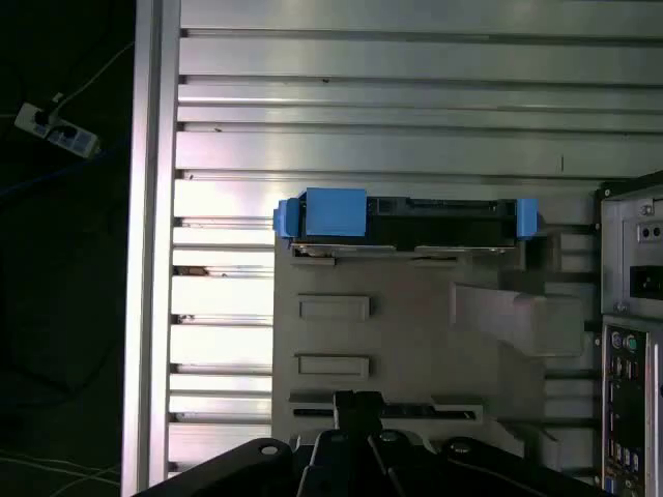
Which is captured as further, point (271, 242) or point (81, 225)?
point (81, 225)

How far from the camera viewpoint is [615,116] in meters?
0.340

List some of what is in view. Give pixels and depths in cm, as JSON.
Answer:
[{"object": "disk", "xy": [404, 220], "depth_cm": 18.1}, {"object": "holder", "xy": [404, 322], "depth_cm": 32.5}]

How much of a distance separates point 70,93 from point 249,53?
1103 millimetres

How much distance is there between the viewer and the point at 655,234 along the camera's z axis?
0.294m

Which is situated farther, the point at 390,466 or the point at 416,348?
the point at 416,348

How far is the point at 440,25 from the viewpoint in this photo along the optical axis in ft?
1.121

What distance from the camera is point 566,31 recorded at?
340 mm

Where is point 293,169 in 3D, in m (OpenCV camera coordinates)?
(-0.029, -0.069, 0.339)

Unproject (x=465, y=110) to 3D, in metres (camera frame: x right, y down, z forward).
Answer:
(0.113, -0.119, 0.340)

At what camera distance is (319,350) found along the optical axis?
1.063 feet

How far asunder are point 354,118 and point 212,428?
27.9cm

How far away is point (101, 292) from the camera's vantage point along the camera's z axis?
1144mm

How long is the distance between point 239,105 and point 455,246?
24.0 cm

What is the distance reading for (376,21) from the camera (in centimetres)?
34.2

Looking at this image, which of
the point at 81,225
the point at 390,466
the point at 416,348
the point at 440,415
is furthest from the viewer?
the point at 81,225

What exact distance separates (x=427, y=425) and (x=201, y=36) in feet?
1.204

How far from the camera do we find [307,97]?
0.342m
